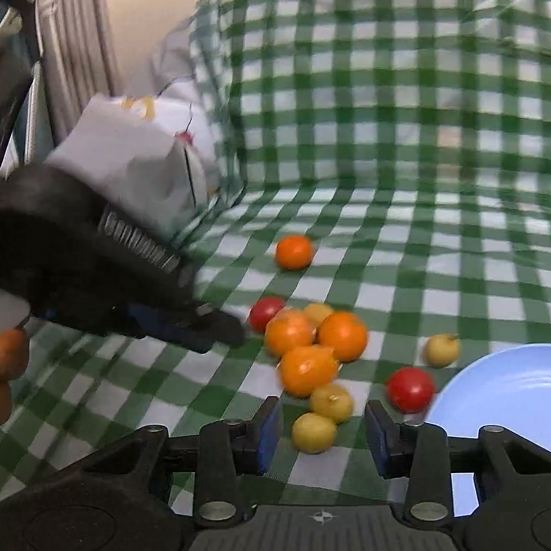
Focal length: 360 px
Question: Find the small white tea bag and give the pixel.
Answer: Small white tea bag not found

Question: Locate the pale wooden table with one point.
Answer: Can't see any pale wooden table

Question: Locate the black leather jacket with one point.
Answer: Black leather jacket not visible

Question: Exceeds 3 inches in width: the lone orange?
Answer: Nope

